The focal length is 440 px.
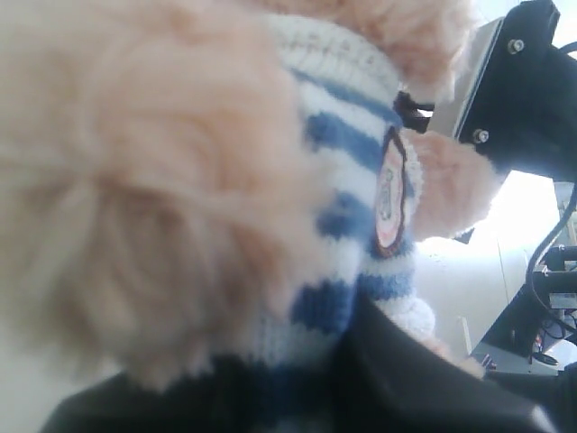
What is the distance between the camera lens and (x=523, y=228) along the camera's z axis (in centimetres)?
103.6

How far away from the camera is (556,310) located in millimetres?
956

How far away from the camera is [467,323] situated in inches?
24.43

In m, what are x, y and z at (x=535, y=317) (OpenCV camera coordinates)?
(0.528, 0.256, 0.954)

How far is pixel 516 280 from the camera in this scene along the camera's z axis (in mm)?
892

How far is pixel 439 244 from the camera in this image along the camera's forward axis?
1.940ft

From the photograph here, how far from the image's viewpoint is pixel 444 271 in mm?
587

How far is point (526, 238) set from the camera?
104.7 cm

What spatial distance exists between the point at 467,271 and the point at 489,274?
119 millimetres

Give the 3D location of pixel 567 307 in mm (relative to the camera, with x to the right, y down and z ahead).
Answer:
(587, 232, 938)

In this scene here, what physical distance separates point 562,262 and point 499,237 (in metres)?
0.493

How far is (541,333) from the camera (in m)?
0.972

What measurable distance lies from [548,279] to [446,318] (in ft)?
1.721

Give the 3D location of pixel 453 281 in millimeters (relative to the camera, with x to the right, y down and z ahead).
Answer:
(228, 116, 609)

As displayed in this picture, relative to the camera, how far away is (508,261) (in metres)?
0.872
